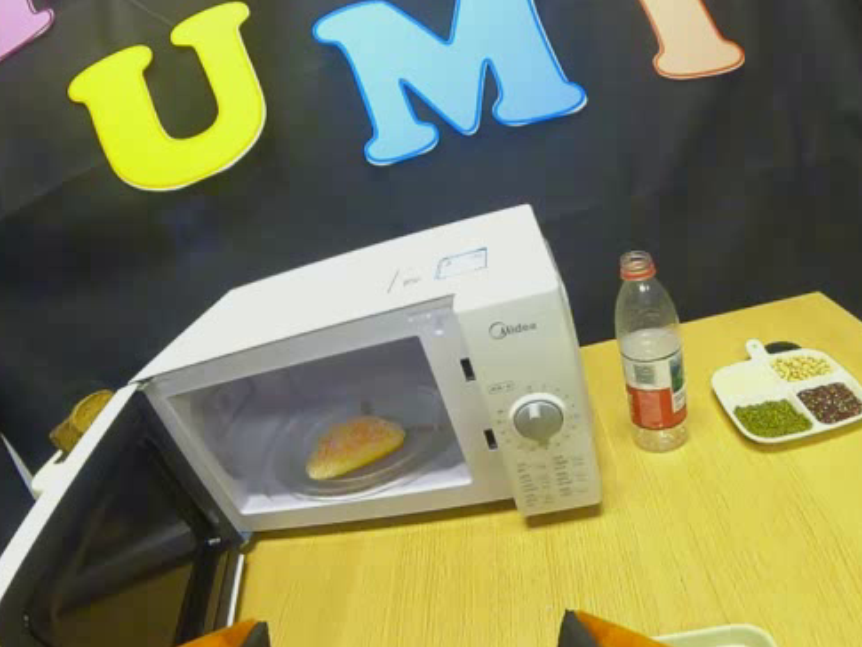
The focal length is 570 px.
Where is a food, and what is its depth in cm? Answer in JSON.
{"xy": [359, 439], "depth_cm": 66.2}
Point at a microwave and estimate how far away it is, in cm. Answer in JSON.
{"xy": [415, 333], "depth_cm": 45.8}
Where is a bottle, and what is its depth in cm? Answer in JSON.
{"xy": [644, 303], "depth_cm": 46.7}
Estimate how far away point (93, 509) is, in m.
0.391
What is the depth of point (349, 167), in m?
0.748
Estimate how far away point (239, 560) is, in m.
0.574
